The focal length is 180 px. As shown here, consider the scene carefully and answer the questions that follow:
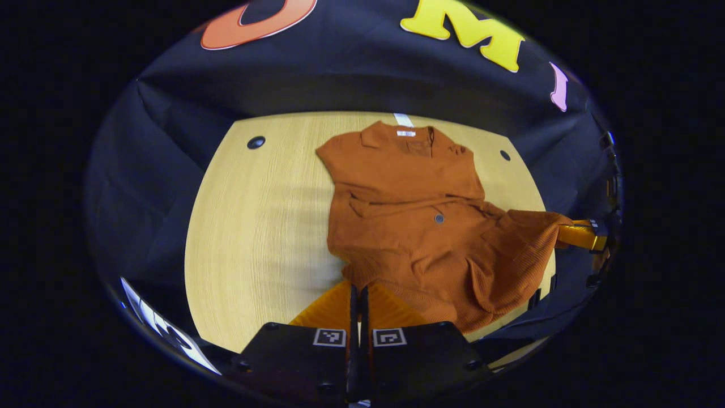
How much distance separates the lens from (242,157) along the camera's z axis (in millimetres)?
358
